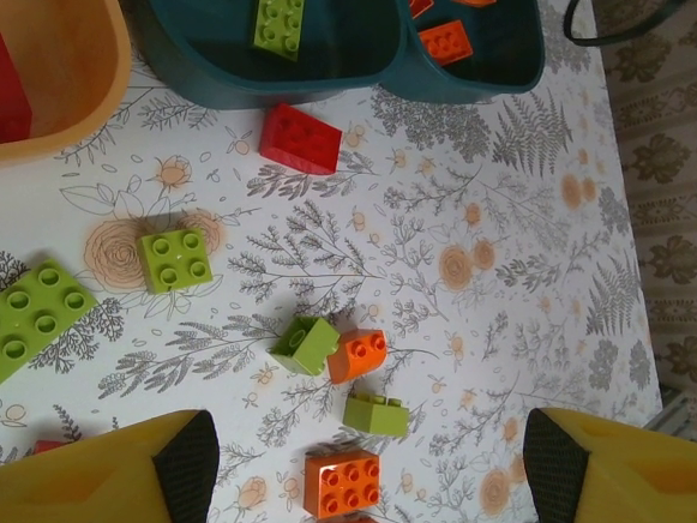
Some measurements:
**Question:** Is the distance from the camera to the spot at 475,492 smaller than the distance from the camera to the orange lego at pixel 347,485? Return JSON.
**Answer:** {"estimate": false}

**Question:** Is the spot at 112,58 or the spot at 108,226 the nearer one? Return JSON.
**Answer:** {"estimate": "spot at 112,58"}

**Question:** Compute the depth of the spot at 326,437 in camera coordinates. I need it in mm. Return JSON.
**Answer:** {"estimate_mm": 319}

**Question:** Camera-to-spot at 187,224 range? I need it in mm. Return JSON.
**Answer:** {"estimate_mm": 279}

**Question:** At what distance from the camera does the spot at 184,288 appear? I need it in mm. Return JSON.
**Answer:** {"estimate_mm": 275}

